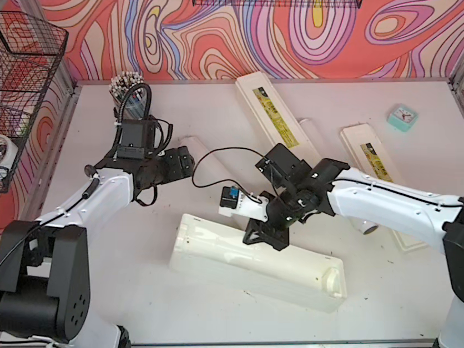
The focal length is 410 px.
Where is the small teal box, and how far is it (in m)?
(402, 118), 1.112 m
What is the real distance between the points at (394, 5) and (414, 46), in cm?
16.0
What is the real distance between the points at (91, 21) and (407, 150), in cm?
92.4
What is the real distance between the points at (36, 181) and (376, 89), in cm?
99.2
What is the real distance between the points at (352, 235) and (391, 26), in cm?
58.8
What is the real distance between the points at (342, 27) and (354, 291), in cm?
68.3
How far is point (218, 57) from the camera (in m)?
1.198
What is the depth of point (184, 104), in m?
1.208
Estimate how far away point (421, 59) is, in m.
1.215
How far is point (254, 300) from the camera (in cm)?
83.5
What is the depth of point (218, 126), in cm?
102.3
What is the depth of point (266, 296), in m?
0.839
